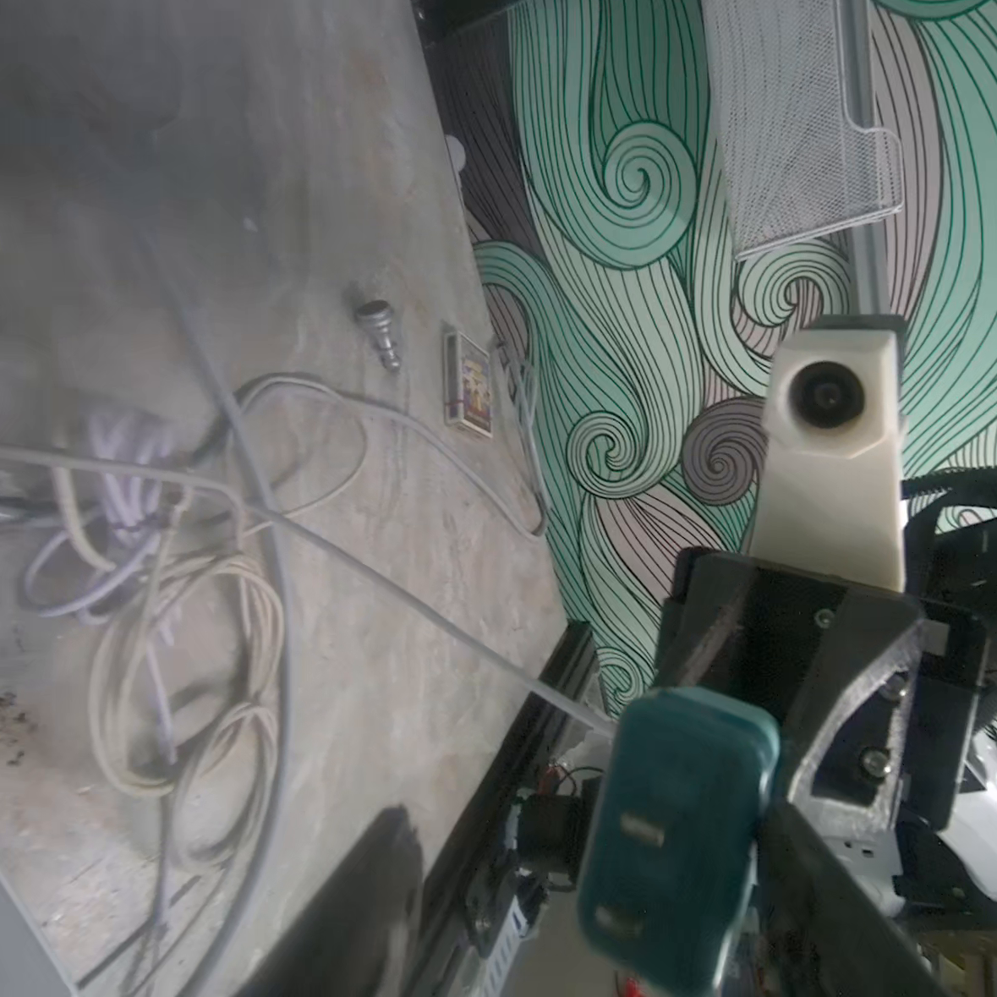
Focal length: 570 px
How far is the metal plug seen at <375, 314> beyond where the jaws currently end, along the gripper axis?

394 mm

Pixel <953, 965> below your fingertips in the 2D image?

Yes

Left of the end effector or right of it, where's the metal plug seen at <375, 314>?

Left

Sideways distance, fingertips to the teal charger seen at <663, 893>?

13 mm to the right

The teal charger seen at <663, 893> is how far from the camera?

93 mm

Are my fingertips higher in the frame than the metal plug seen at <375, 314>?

No

